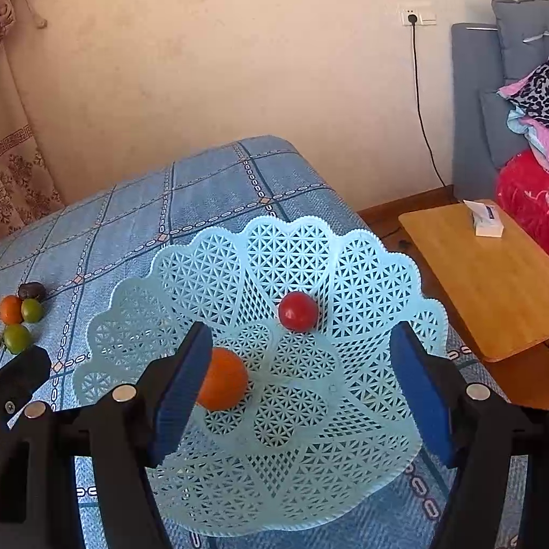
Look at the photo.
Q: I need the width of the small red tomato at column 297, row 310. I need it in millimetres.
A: about 27 millimeters
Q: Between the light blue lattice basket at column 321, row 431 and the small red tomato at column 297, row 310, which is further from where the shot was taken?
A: the small red tomato
